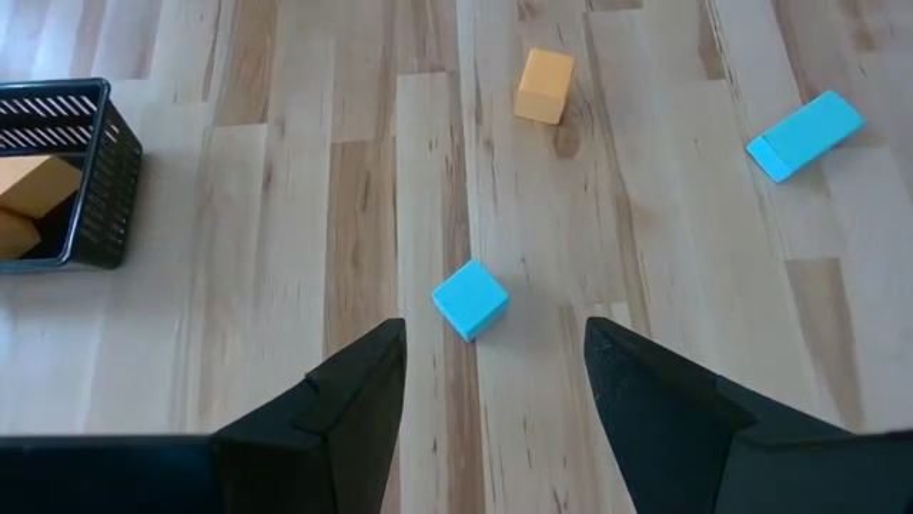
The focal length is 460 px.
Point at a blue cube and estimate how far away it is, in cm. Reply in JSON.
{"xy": [468, 299], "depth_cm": 24.2}
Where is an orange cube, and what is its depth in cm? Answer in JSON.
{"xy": [544, 86], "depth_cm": 27.5}
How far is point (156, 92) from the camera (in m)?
0.321
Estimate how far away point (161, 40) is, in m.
0.335
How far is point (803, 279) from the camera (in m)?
0.263
